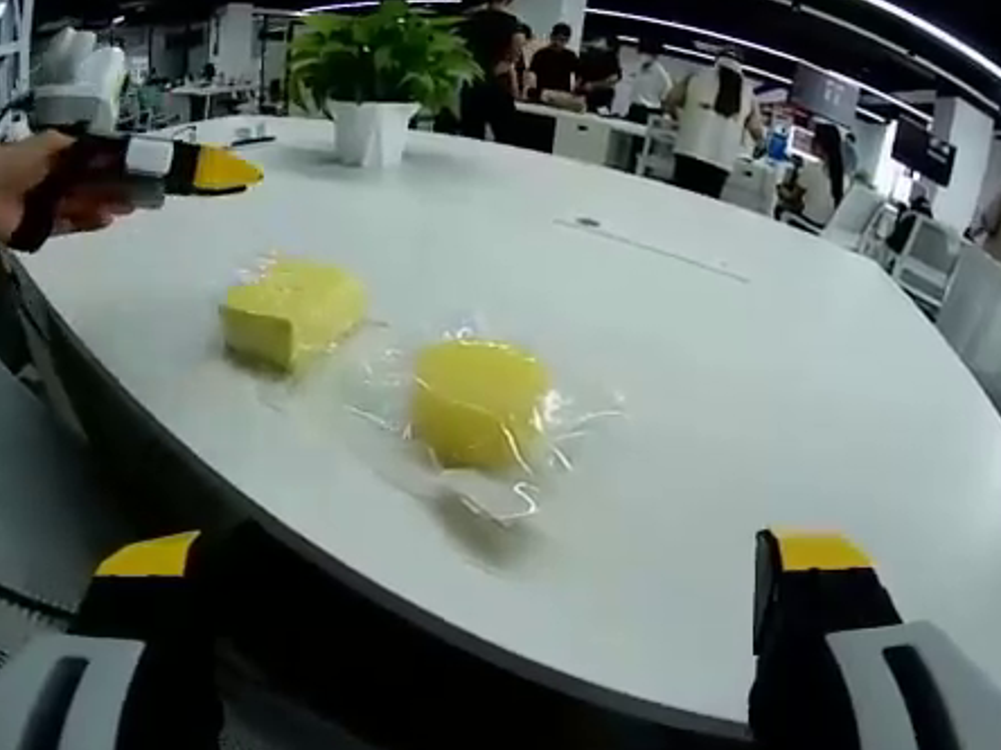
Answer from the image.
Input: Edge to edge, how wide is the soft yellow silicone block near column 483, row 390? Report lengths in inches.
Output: 2.7
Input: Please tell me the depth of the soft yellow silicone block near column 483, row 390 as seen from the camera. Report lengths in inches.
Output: 9.9
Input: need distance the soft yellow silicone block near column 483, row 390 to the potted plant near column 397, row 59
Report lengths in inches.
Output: 28.0
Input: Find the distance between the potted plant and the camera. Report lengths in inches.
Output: 28.6
